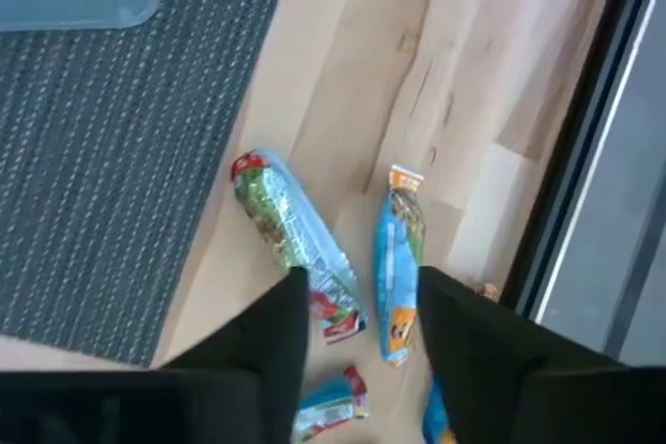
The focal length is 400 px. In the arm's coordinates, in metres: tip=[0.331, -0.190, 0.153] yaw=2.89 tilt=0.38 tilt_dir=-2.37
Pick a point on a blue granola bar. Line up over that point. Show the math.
Blue granola bar: at (398, 278)
Where the gripper would land: (303, 242)
Gap right in the image ≈ 0.061 m
Gap up in the image ≈ -0.023 m
Image right, in the arm's axes = (cos(yaw), sin(yaw)) = (cos(2.89), sin(2.89)) = (-0.969, 0.249)
Image up, in the arm's axes = (-sin(yaw), cos(yaw)) = (-0.249, -0.969)
Move = gap right * image right + gap up * image up = 0.061 * (-0.969, 0.249) + (-0.023) * (-0.249, -0.969) = (-0.053, 0.037) m
New position = tip + move = (0.331, -0.190) + (-0.053, 0.037) = (0.278, -0.153) m
Distance to move = sqrt((-0.053)^2 + 0.037^2) = 0.065 m
Lined up before the move (within 0.02 m)? 0.065 >= 0.02, so no
